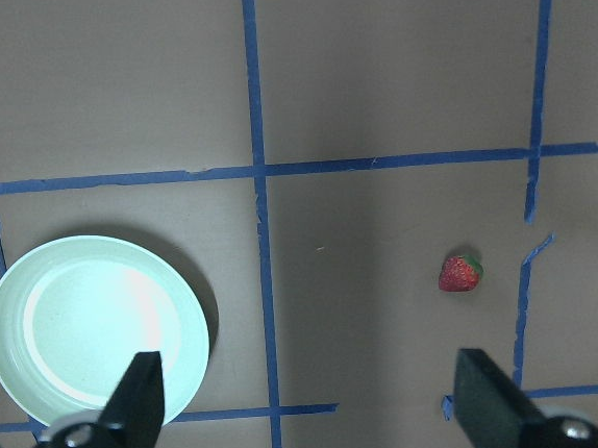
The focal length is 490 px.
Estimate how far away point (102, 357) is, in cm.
45.4
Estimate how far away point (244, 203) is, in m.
0.426
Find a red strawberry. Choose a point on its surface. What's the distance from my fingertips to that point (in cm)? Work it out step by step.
Where the fingertips would meet: at (308, 363), depth ≈ 15.9 cm
Red strawberry: at (463, 272), depth ≈ 41.6 cm
Ahead = object depth - fingertip depth = 41.6 - 15.9 = 25.7 cm
Right of the fingertips ≈ 15.1 cm
Down from the fingertips ≈ -1.5 cm
Distance = sqrt(ahead^2 + right^2 + down^2) = sqrt(25.7^2 + 15.1^2 + (-1.5)^2) = 29.8 cm
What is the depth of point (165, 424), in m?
0.479
